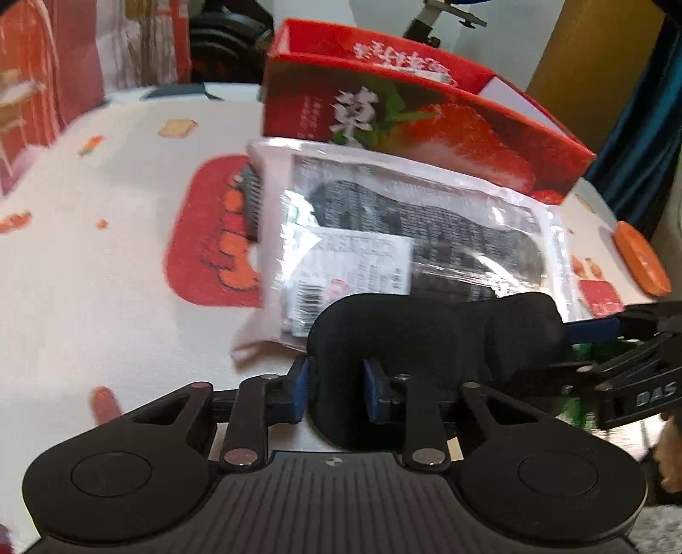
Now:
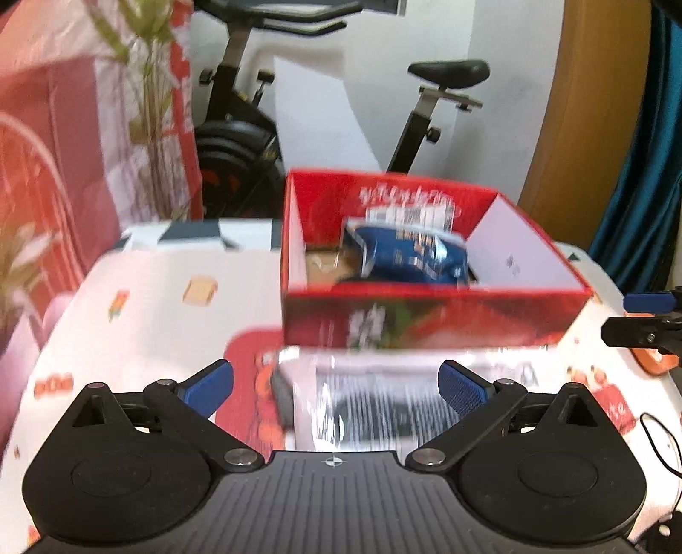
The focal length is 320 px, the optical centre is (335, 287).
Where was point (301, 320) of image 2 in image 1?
[284, 97]
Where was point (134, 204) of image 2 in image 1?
[121, 73]
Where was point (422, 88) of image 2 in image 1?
[426, 1]
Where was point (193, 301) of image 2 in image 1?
[169, 134]
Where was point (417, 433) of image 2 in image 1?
[408, 233]
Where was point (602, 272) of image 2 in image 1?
[595, 192]
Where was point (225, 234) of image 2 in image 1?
[210, 91]
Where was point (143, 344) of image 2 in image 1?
[109, 173]
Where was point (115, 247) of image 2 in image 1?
[95, 107]
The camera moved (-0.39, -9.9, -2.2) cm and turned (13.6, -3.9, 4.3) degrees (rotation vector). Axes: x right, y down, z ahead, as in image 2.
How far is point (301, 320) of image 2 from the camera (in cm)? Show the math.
In image 1: (284, 97)
Lens distortion: too large to triangulate
Estimated depth ~ 22.5 cm
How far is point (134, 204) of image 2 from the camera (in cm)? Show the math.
In image 1: (121, 73)
Lens distortion: too large to triangulate
Estimated depth ~ 50.2 cm
